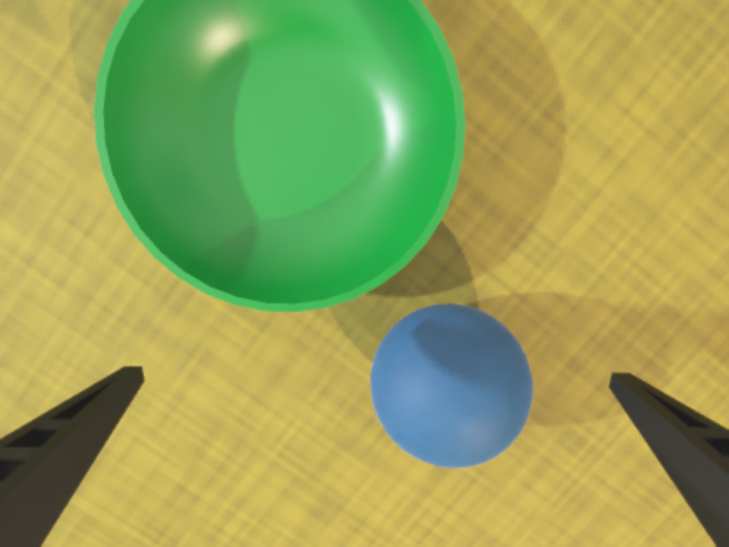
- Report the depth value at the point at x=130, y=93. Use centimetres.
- Somewhere near 15.9 centimetres.
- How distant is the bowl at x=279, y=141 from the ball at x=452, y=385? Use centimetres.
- Somewhere around 10.8 centimetres.
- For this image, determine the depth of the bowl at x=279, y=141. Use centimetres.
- It's roughly 18.0 centimetres from the lens.
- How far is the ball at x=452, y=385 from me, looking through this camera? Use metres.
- Roughly 0.144 metres from the viewpoint.
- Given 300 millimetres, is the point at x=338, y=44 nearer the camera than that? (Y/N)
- Y
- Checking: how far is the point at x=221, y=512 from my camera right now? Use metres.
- 0.211 metres.
